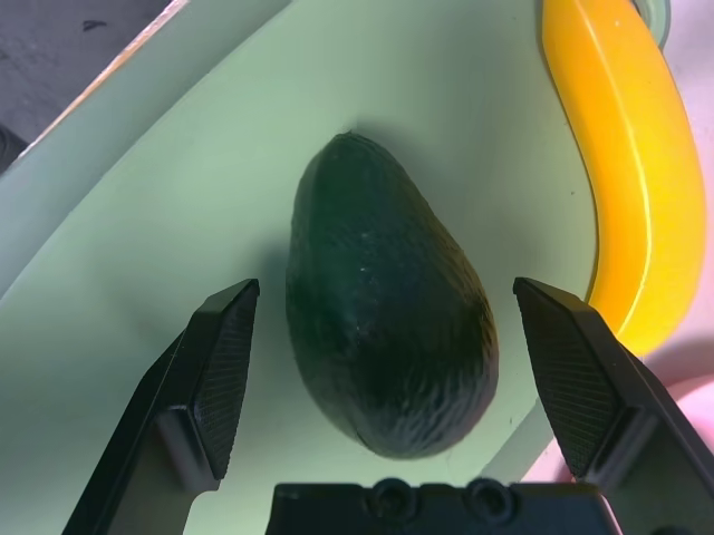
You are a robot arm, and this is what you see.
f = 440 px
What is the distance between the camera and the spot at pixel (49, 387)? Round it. roughly 13 cm
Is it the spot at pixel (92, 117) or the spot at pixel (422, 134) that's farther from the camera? the spot at pixel (422, 134)
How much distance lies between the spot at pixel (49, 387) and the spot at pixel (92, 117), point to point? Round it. roughly 8 cm
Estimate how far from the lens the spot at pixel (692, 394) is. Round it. roughly 20 cm
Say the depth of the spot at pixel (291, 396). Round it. roughly 16 cm
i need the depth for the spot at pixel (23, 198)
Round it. roughly 13 cm
